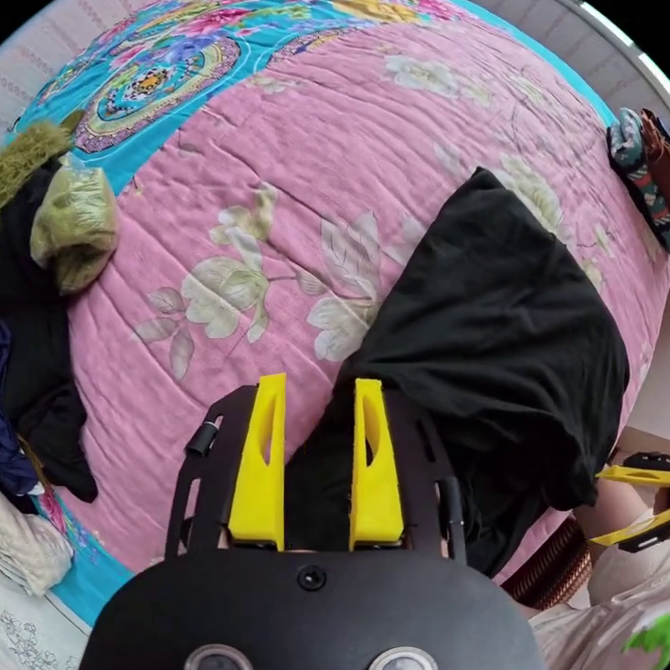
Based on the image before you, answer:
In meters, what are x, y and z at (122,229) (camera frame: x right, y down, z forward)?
(-0.287, -0.159, 0.269)

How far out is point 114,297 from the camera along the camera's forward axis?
0.863 feet

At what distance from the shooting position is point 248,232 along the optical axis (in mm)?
274

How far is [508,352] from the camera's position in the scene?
25.1cm

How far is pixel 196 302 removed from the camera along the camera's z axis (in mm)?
264

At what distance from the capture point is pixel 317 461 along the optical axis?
228 mm

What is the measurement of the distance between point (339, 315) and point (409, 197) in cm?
17.4

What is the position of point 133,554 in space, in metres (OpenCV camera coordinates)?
(-0.346, 0.356, 0.241)

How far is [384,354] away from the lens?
0.23 meters

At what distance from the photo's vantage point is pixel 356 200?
283mm

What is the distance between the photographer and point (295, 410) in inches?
10.46

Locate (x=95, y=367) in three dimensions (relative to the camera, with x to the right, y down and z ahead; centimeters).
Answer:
(-32.5, 3.0, 25.4)

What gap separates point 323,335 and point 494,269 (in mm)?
218

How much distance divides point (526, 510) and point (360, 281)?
1.246ft

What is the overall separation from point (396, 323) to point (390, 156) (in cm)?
22.3

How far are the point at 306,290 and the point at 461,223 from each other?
0.19m

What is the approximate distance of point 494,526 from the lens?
0.25m

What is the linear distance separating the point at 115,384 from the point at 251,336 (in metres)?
0.20
